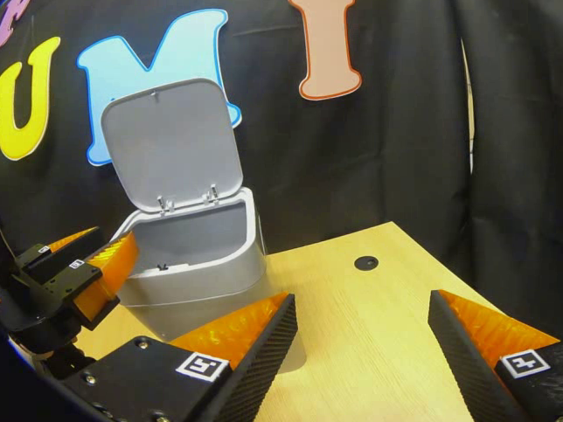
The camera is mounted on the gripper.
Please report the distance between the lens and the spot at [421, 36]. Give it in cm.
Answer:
47.1 cm
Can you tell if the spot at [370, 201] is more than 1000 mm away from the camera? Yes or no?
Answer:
No
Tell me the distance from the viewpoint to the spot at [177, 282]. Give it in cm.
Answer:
26.2 cm
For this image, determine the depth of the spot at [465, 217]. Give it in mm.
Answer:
666 mm
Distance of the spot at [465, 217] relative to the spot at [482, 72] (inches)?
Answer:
18.2 in
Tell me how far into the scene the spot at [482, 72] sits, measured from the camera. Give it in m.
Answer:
0.419 m
